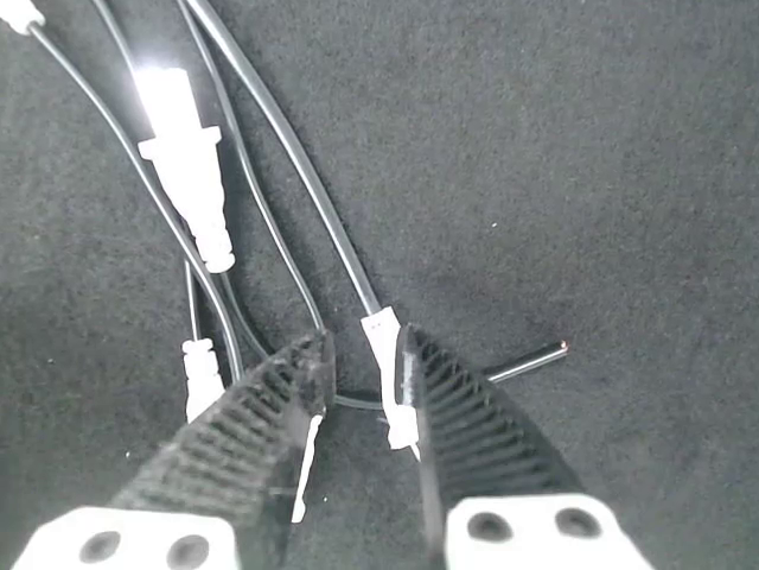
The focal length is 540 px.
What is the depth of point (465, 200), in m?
0.15
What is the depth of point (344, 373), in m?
0.17
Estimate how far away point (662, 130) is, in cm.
15.2
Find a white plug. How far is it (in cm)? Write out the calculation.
Position in the image: (183, 154)
Endpoints: (161, 183), (216, 151)
Size in the image = √((216 - 161)² + (183 - 151)²) = 64 px
Actual size ≈ 1.7 cm
Depth = focal length × actual size / size in the image = 540 × 1.7 / 64 = 14.3 cm
